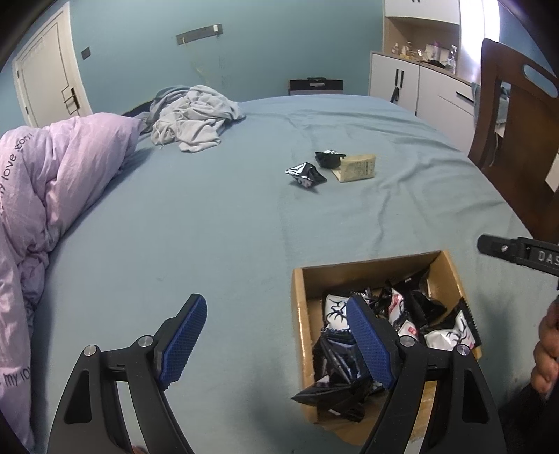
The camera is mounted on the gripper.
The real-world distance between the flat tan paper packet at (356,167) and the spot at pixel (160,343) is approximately 0.39 meters.
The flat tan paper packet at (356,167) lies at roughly 0.36 meters from the camera.
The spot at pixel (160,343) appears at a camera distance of 0.07 meters.
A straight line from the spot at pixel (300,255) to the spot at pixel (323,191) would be 0.14 meters long.
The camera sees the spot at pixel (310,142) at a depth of 0.48 meters.
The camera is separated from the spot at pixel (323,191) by 0.36 meters.
